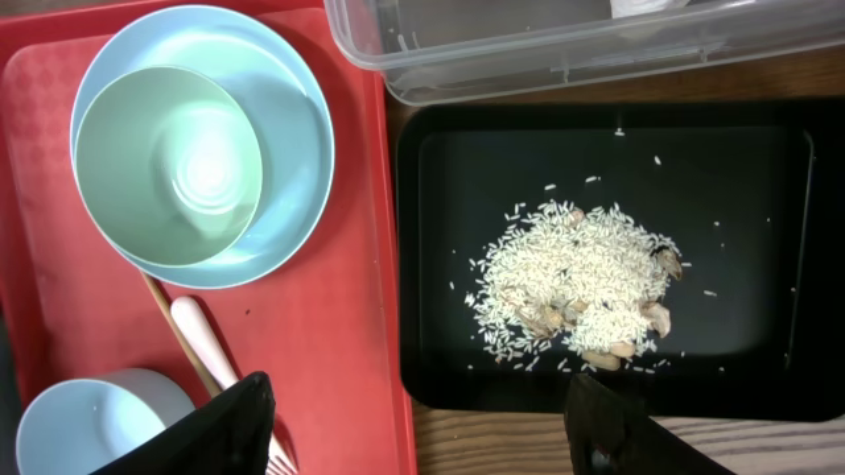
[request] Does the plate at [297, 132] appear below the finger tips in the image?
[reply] No.
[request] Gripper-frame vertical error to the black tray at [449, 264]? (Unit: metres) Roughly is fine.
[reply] Move 0.07 metres down.
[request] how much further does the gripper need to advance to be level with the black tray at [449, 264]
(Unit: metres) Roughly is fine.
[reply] 0.19 metres or so.
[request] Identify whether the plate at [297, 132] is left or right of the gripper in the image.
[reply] The answer is left.
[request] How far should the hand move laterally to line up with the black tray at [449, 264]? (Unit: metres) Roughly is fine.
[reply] Roughly 0.02 metres to the right.
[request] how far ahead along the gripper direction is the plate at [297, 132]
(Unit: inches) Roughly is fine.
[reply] The plate at [297, 132] is 9 inches ahead.
